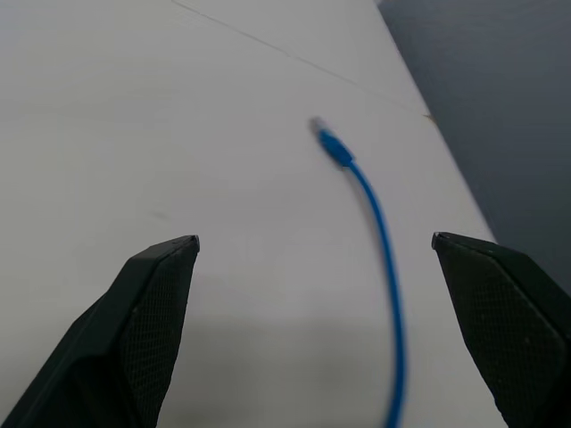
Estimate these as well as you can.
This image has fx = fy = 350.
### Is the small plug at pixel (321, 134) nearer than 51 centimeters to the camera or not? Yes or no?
yes

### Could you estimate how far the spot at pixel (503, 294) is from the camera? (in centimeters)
7.0 centimeters, roughly.

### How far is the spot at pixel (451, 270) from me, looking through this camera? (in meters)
Around 0.095 meters.

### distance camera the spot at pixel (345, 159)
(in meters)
0.240 meters from the camera.

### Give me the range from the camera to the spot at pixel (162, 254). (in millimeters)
The depth is 79 millimeters.

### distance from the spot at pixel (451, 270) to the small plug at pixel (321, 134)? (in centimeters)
Estimated: 17.8 centimeters.

